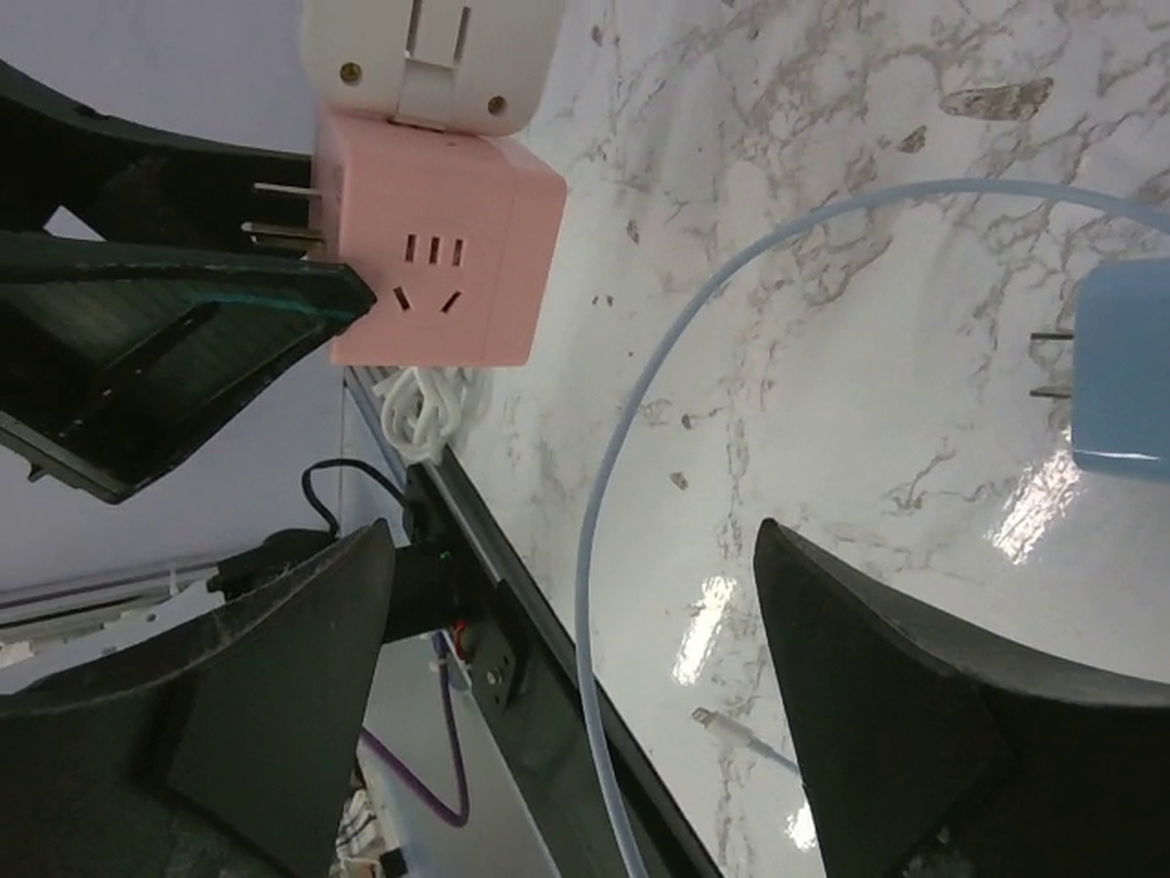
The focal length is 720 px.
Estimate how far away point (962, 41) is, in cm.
17.5
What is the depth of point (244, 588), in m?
0.424
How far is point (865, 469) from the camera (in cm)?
21.6
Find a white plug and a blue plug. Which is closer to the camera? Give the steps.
White plug: pixel (448, 64), depth ≈ 18.8 cm
Blue plug: pixel (1119, 392), depth ≈ 13.1 cm
Depths: 13.1 < 18.8
Closer: blue plug
